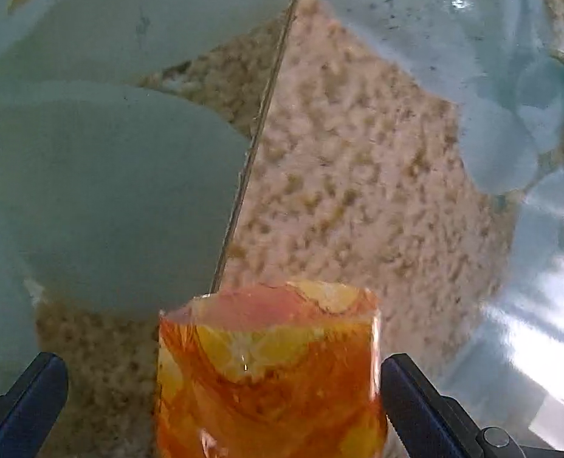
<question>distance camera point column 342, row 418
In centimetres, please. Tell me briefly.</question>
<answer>Point column 342, row 418 has a depth from the camera of 7.0 cm.</answer>
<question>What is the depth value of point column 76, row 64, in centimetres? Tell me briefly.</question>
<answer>The distance between the lens and point column 76, row 64 is 8.7 cm.</answer>
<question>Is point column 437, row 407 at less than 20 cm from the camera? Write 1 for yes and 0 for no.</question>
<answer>1</answer>
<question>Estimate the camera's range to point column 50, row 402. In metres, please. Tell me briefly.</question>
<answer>The range from the camera to point column 50, row 402 is 0.083 m.</answer>
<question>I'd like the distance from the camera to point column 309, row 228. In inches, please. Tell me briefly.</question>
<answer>Seen from the camera, point column 309, row 228 lies at a depth of 4.9 in.</answer>
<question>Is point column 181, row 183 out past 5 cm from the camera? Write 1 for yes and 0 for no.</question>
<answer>1</answer>
